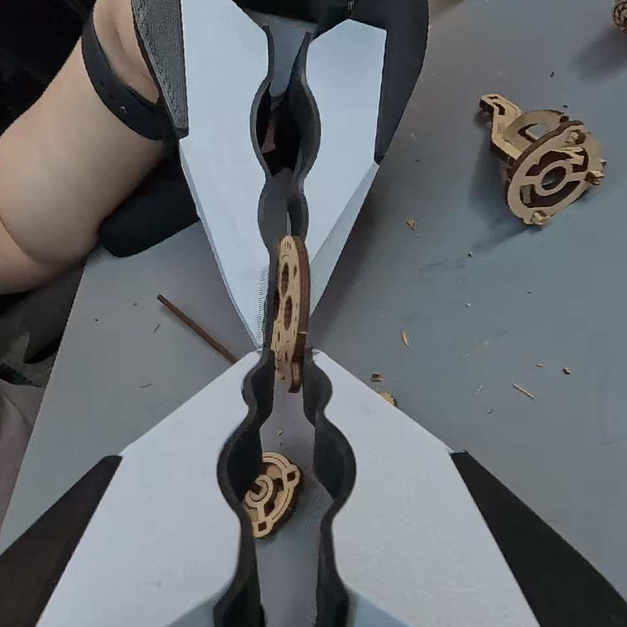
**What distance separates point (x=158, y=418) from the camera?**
Maybe 23.9 cm.

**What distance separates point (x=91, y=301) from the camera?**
Maybe 35.1 cm.

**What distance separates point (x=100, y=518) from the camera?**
Maybe 7.7 cm.

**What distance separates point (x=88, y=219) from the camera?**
Maybe 36.1 cm.

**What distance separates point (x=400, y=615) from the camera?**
Maybe 6.2 cm.

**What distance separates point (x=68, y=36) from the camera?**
Maybe 126.7 cm.

